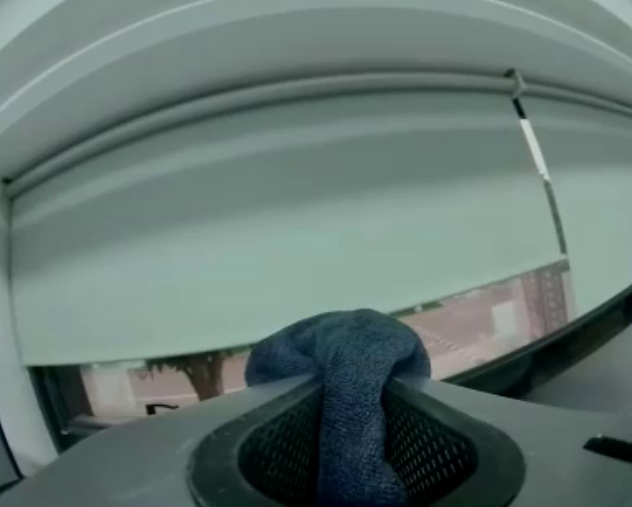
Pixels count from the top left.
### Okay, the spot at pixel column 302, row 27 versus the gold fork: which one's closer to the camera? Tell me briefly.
No gold fork in view, so I can't say.

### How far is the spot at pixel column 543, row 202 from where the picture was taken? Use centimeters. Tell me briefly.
Somewhere near 55.5 cm.

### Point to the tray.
I don't see the tray anywhere in the frame.

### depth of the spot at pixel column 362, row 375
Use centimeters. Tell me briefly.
I'd estimate 8.8 cm.

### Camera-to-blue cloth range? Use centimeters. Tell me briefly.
About 8.6 cm.

